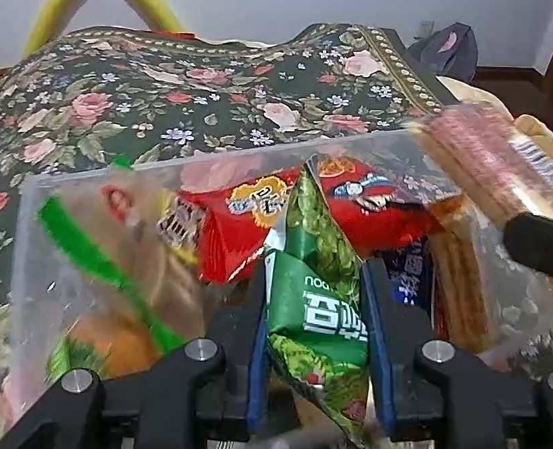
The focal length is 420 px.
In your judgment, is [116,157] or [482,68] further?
[482,68]

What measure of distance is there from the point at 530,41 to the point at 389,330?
2.314 meters

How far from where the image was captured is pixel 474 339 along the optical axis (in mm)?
199

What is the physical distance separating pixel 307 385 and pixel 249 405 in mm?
20

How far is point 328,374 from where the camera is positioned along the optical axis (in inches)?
3.67

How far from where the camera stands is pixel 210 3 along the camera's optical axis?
1.248 meters

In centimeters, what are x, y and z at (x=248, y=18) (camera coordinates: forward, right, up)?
(133.0, -11.3, 71.6)

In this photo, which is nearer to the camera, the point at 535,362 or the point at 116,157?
the point at 535,362

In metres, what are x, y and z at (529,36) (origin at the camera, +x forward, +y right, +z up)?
(1.709, 1.314, 0.952)

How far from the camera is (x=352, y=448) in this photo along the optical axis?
0.190 meters

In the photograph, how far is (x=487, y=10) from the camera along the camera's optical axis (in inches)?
60.46

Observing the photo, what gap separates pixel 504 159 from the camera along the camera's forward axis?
137 millimetres

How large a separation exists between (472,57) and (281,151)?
1.466 meters

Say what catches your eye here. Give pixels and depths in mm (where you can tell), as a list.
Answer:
- clear plastic box (51, 216)
- dark floral cover (187, 95): 387 mm
- red packet (254, 216): 188 mm
- green snack packet (319, 297): 101 mm

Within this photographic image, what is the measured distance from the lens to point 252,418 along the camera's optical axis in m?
0.074

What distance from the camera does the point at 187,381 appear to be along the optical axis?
0.076 m

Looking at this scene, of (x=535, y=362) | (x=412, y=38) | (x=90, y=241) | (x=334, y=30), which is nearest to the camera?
(x=90, y=241)

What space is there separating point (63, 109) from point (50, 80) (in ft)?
0.317
